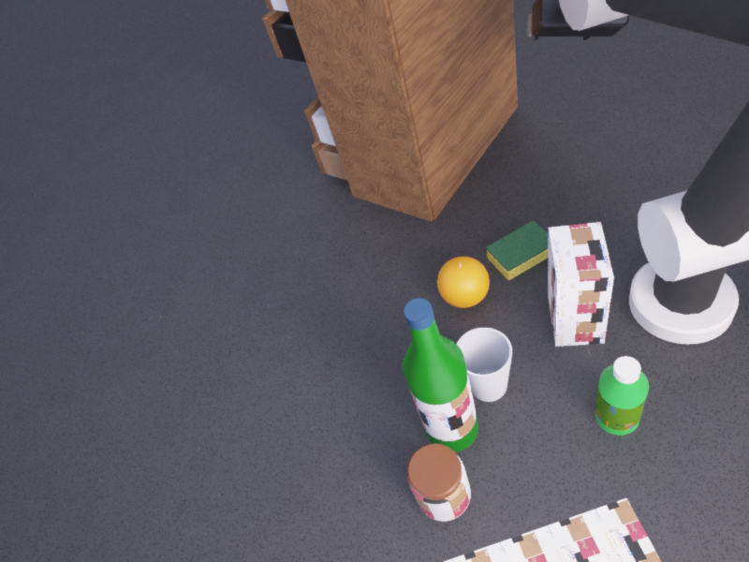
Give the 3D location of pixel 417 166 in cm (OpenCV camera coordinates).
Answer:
(7.3, -19.6, 102.1)

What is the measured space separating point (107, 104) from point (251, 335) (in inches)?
39.40

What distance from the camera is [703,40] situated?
126.7cm

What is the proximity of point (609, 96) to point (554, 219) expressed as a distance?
354 millimetres

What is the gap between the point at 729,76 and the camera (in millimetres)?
1184

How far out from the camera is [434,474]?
28.91 inches

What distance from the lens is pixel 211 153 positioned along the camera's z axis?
1415 mm

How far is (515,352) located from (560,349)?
66 millimetres

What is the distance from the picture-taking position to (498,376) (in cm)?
80.6

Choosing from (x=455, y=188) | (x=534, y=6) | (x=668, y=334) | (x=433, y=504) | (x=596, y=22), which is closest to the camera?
(x=433, y=504)

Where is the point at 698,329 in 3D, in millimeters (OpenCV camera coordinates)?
(455, 68, 838)

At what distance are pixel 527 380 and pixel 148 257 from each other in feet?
2.642

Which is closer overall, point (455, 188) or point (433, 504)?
point (433, 504)

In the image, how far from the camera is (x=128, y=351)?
3.589 ft

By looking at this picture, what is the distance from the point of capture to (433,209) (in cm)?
110.8

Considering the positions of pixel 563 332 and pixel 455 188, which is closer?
pixel 563 332

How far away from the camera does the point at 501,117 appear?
1.220 meters
